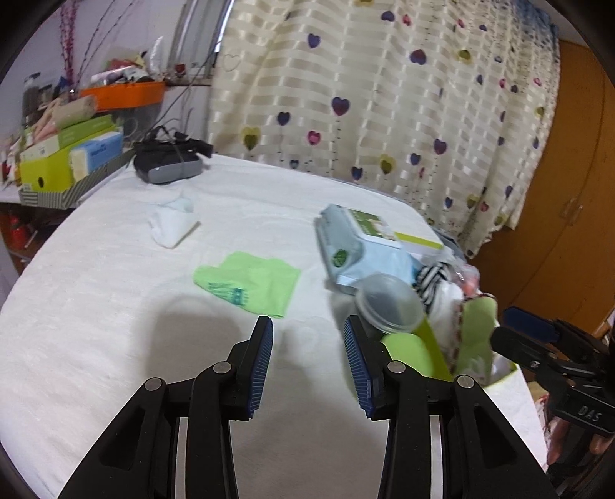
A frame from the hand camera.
Measured from the camera, the spot at (295, 332) is 22.4 centimeters away.
Out of the spot at (210, 315) and the spot at (266, 326), the one further from the camera is the spot at (210, 315).
Compared with the spot at (263, 455), the spot at (160, 316) is farther from the lens by 6.3 centimeters.
Comparing how far the spot at (225, 104) and the spot at (260, 441) are from the camera, the nearer is the spot at (260, 441).
